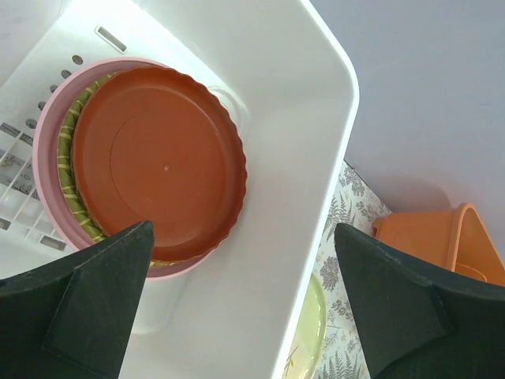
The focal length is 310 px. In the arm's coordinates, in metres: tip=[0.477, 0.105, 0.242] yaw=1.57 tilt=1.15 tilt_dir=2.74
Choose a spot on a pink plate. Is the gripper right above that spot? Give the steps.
Pink plate: pixel (47, 150)
Spot straight below the gripper: (132, 229)
Error right in the picture ~ -0.065 m
Error up in the picture ~ 0.055 m
Picture right, in the arm's axes = (cos(yaw), sin(yaw)) = (cos(1.57), sin(1.57)) = (0.001, 1.000)
Picture up, in the arm's axes = (-sin(yaw), cos(yaw)) = (-1.000, 0.001)
Move = error right * picture right + error up * picture up = -0.065 * (0.001, 1.000) + 0.055 * (-1.000, 0.001) = (-0.055, -0.065) m
New position = tip + move = (0.477, 0.105) + (-0.055, -0.065) = (0.422, 0.040) m
Distance to move = sqrt((-0.055)**2 + (-0.065)**2) = 0.085 m
Lined up (within 0.02 m)? 0.085 >= 0.02, so no
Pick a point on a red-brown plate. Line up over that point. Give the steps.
Red-brown plate: pixel (157, 163)
Spot straight below the gripper: (132, 229)
Error right in the picture ~ 0.020 m
Error up in the picture ~ 0.059 m
Picture right, in the arm's axes = (cos(yaw), sin(yaw)) = (cos(1.57), sin(1.57)) = (0.001, 1.000)
Picture up, in the arm's axes = (-sin(yaw), cos(yaw)) = (-1.000, 0.001)
Move = error right * picture right + error up * picture up = 0.020 * (0.001, 1.000) + 0.059 * (-1.000, 0.001) = (-0.059, 0.020) m
New position = tip + move = (0.477, 0.105) + (-0.059, 0.020) = (0.418, 0.125) m
Distance to move = sqrt((-0.059)**2 + 0.020**2) = 0.062 m
Lined up before moving (within 0.02 m)? 0.062 >= 0.02, so no
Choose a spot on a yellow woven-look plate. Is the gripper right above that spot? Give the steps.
Yellow woven-look plate: pixel (70, 130)
Spot straight below the gripper: (132, 229)
Error right in the picture ~ -0.051 m
Error up in the picture ~ 0.072 m
Picture right, in the arm's axes = (cos(yaw), sin(yaw)) = (cos(1.57), sin(1.57)) = (0.001, 1.000)
Picture up, in the arm's axes = (-sin(yaw), cos(yaw)) = (-1.000, 0.001)
Move = error right * picture right + error up * picture up = -0.051 * (0.001, 1.000) + 0.072 * (-1.000, 0.001) = (-0.072, -0.051) m
New position = tip + move = (0.477, 0.105) + (-0.072, -0.051) = (0.405, 0.054) m
Distance to move = sqrt((-0.072)**2 + (-0.051)**2) = 0.088 m
Lined up (within 0.02 m)? 0.088 >= 0.02, so no
